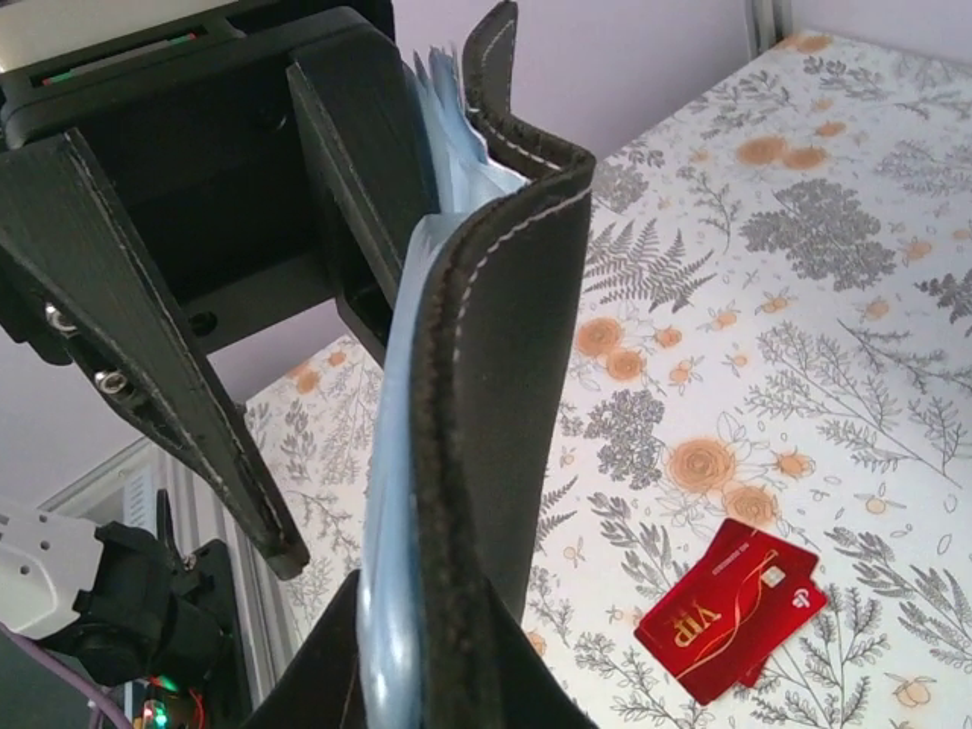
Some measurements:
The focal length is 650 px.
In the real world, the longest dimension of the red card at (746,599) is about 10 centimetres.
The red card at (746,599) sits 37 centimetres from the camera.
